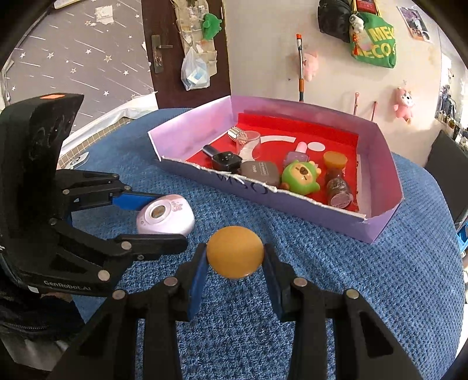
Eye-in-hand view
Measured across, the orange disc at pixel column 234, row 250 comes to 4 cm.
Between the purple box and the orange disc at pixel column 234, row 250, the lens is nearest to the orange disc.
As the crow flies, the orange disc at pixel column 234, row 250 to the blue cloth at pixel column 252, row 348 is 8 cm.
